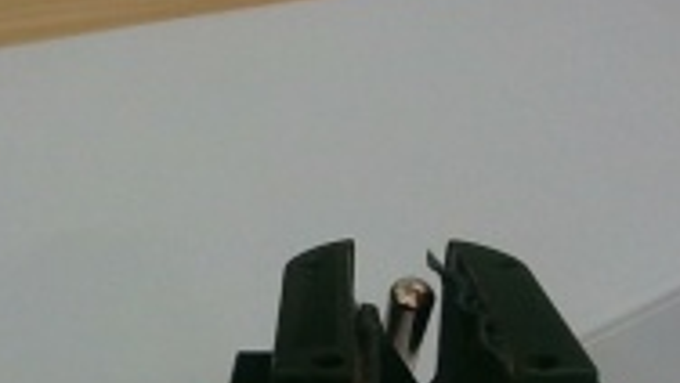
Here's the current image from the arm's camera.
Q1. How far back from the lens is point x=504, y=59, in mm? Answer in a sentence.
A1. The z-distance from the camera to point x=504, y=59 is 299 millimetres.

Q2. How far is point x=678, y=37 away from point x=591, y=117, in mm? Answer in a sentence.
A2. The straight-line distance between point x=678, y=37 and point x=591, y=117 is 85 millimetres.

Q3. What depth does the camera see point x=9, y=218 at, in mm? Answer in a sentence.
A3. Point x=9, y=218 sits 201 millimetres from the camera.

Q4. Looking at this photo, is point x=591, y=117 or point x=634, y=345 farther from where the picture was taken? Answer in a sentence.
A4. Checking point x=591, y=117 against point x=634, y=345, the farther from the camera turns out to be point x=591, y=117.

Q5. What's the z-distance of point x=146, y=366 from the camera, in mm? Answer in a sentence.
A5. From where the picture was taken, point x=146, y=366 is about 171 millimetres away.

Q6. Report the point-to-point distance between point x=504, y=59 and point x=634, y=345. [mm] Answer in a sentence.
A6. Point x=634, y=345 lies at a distance from point x=504, y=59 of about 136 millimetres.

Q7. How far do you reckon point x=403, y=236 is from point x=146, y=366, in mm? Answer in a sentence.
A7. A straight line from point x=403, y=236 to point x=146, y=366 would be 80 millimetres long.

